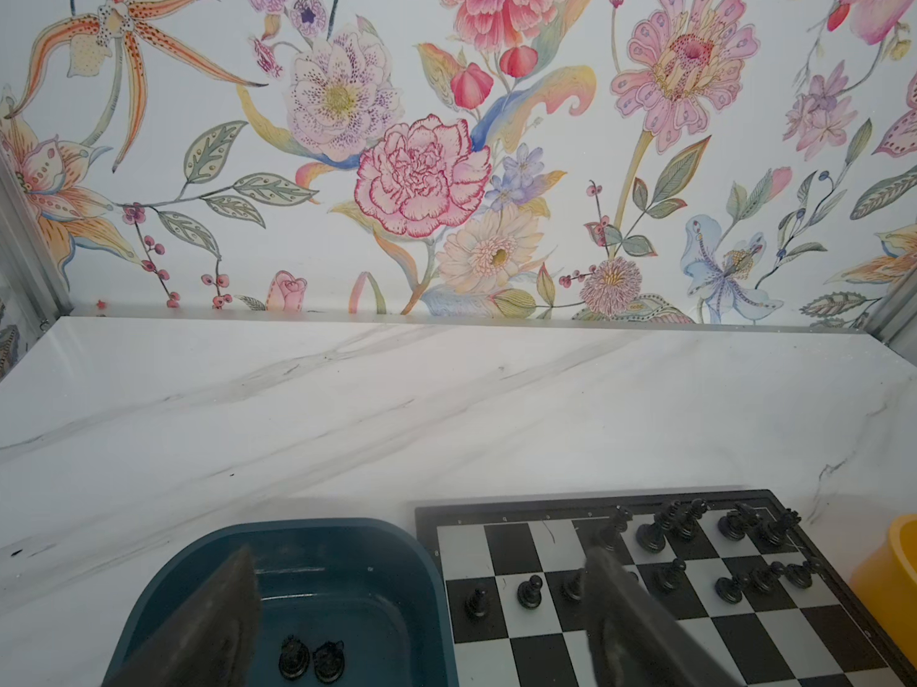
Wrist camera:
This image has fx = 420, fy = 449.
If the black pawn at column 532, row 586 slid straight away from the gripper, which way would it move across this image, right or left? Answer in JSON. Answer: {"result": "right"}
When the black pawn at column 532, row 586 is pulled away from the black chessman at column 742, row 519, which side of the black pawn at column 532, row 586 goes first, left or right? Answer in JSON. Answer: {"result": "left"}
